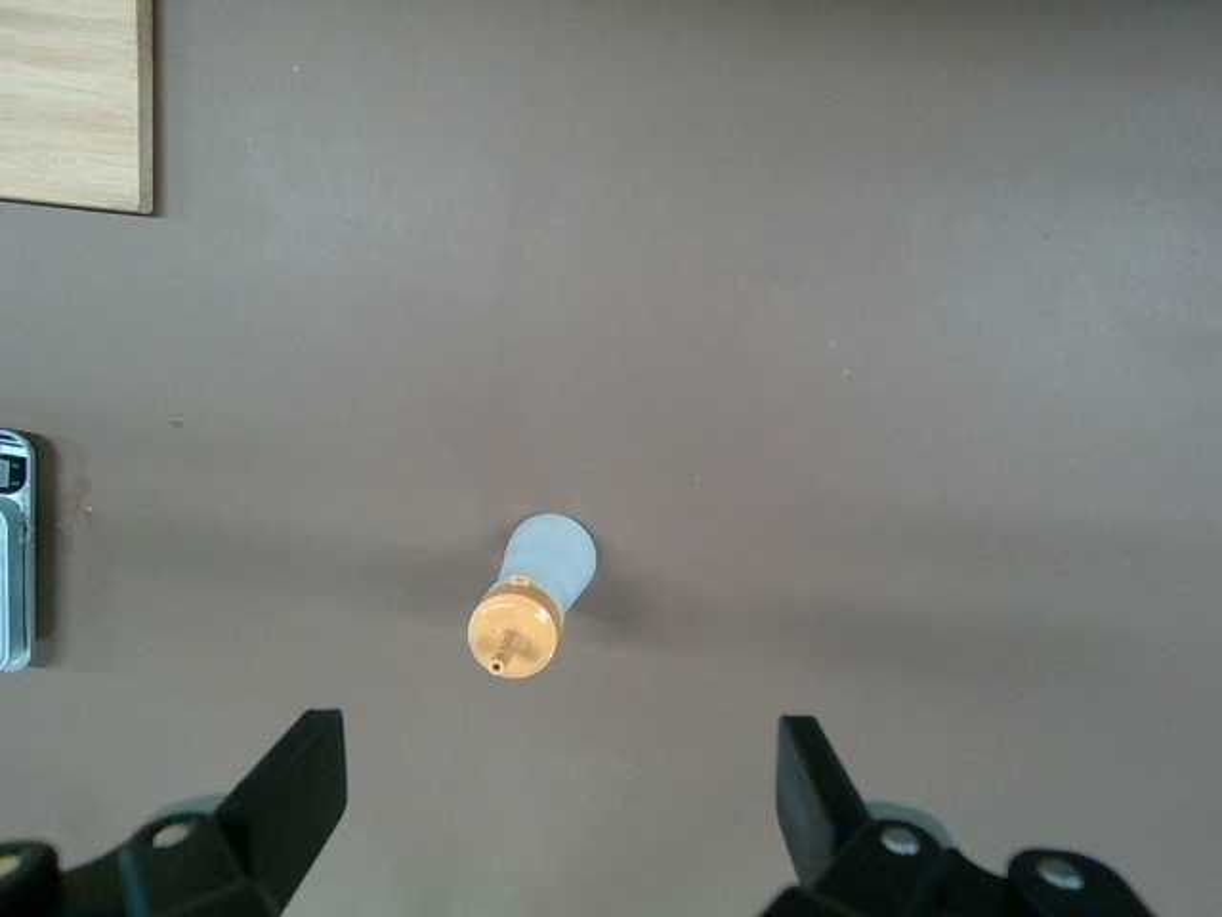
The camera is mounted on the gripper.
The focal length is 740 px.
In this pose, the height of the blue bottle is 17.6 cm.
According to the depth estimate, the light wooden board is 52.9 cm from the camera.
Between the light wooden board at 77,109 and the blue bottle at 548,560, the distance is 47.1 cm.
